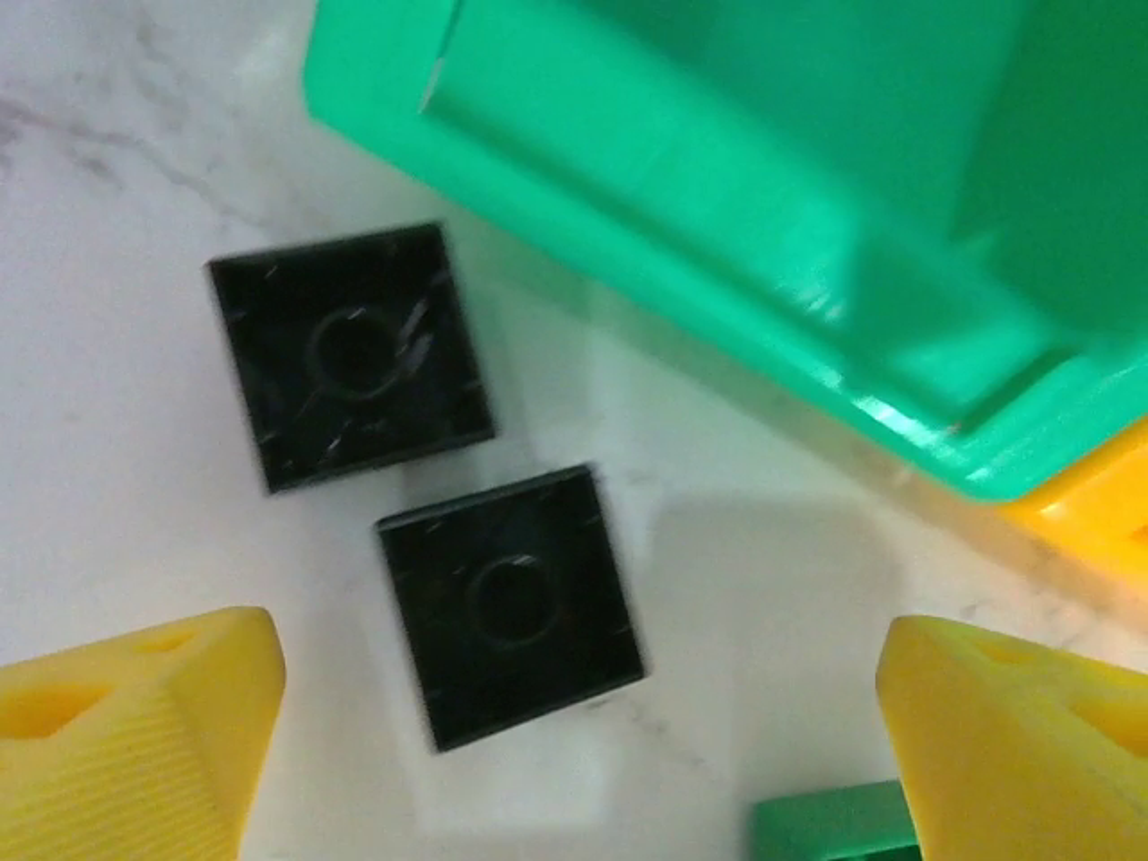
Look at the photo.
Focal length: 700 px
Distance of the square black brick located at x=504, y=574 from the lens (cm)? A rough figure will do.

10 centimetres.

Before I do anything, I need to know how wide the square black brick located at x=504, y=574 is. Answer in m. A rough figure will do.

0.03 metres.

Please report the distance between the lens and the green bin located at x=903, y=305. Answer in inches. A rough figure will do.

4 inches.

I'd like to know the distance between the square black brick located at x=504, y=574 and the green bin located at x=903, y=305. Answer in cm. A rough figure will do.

7 centimetres.

